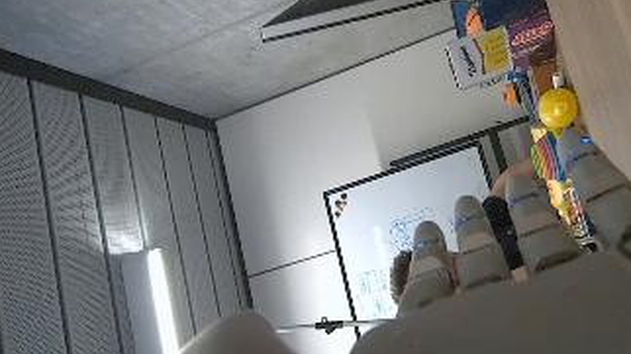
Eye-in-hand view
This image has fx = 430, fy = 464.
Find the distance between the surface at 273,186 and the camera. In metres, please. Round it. 2.48m
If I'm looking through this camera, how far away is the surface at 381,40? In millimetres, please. 2170mm
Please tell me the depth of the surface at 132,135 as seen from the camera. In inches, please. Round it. 82in
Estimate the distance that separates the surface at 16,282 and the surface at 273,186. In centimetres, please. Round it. 122cm
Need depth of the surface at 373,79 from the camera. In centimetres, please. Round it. 233cm
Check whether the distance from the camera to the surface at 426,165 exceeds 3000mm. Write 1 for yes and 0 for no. 0
